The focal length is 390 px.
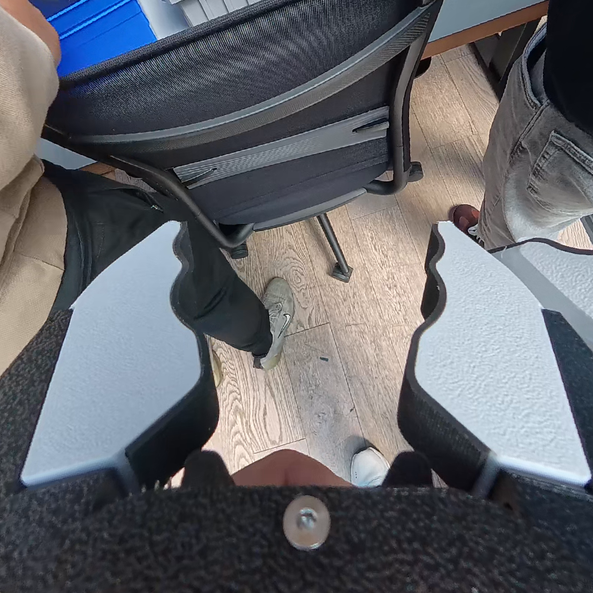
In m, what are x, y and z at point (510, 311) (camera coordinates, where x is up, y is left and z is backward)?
(-0.002, -0.048, -0.086)

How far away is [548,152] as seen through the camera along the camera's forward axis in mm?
456

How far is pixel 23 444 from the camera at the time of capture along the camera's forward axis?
0.218 ft

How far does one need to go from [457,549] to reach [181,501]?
3.5cm

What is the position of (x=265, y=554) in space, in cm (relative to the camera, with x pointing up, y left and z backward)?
(-2.9, 0.3, -5.1)

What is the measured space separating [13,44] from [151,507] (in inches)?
10.25

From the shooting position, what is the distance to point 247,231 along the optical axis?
0.941 metres

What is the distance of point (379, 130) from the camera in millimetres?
702

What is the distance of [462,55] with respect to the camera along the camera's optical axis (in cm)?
126.5

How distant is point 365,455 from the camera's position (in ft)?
3.687

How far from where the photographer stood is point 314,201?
88.3cm

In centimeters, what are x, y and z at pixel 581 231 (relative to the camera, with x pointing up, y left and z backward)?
(20.6, -86.0, -112.1)

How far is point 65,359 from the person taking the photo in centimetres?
7.9

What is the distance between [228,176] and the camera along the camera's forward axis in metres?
0.749
